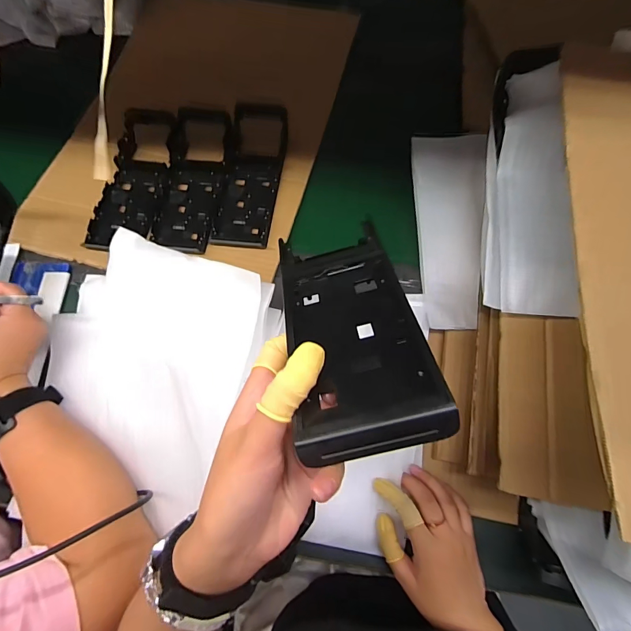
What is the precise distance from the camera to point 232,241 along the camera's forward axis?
49.9 centimetres

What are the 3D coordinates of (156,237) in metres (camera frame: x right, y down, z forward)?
(-0.212, -0.103, 0.495)

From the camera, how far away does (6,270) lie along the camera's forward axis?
0.486m

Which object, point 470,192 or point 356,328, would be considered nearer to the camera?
point 356,328

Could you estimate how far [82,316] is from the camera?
407 millimetres

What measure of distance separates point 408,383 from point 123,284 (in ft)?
1.145

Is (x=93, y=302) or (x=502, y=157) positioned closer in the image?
(x=502, y=157)

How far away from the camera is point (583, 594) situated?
294mm

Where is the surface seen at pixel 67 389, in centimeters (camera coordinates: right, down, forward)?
(-26.1, 7.8, 39.2)

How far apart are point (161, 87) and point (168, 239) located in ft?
1.066

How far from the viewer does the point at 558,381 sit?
0.331 metres

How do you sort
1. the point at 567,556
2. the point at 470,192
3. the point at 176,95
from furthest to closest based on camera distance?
the point at 176,95, the point at 470,192, the point at 567,556

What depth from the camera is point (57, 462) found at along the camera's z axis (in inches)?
12.78

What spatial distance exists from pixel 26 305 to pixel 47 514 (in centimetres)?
19.4

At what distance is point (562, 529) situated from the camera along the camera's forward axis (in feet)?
1.090

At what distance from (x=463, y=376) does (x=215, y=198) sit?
15.68 inches

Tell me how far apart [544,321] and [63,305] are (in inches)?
22.06

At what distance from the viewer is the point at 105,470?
1.129 feet

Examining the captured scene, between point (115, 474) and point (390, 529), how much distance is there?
268 mm

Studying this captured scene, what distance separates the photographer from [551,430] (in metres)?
0.319

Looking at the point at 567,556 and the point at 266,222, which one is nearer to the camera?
the point at 567,556

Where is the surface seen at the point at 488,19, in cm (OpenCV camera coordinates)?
(31.2, -53.3, 67.1)

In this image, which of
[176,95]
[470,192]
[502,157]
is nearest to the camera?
[502,157]
